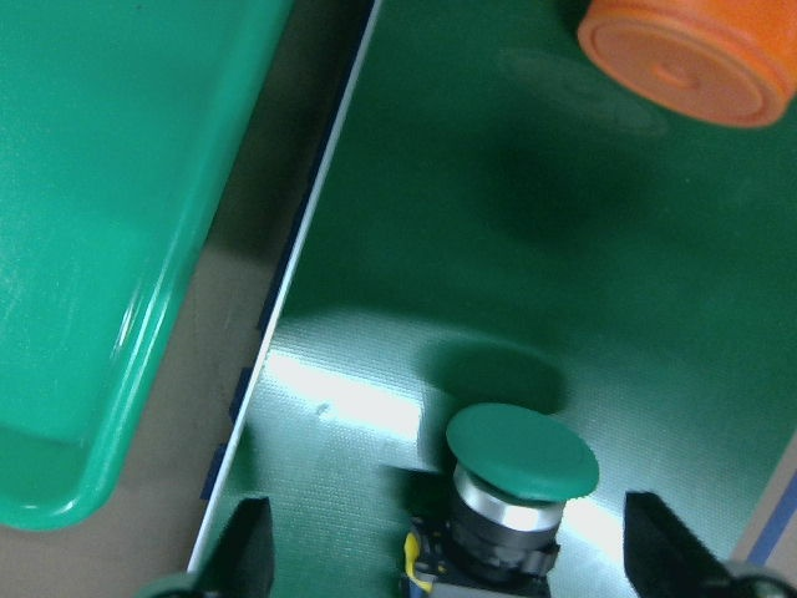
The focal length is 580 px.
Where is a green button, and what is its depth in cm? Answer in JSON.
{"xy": [521, 451], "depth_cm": 14.3}
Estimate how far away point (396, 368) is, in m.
0.16
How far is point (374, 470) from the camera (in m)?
0.16
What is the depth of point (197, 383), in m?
0.22
